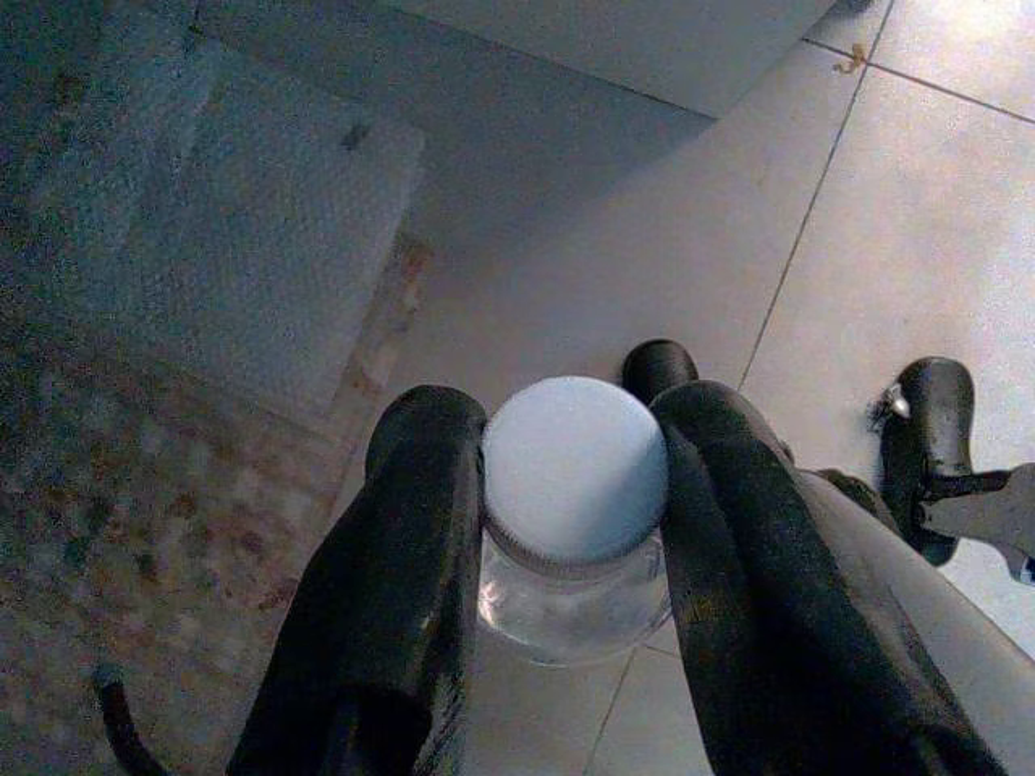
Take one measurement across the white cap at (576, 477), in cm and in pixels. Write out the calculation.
Real size ≈ 2.6 cm
Endpoints: (571, 376), (581, 564)
Size in the image = sqrt((581 - 571)^2 + (564 - 376)^2) = 188 px
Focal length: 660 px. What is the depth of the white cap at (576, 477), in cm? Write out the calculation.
Depth = focal length * real size / size in the image = 660 * 2.6 / 188 = 9.1 cm
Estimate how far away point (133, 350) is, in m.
0.624
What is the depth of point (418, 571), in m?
0.062
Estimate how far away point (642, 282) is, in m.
0.602
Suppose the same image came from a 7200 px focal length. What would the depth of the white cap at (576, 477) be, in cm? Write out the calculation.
Depth = focal length * real size / size in the image = 7200 * 2.6 / 188 = 99.6 cm
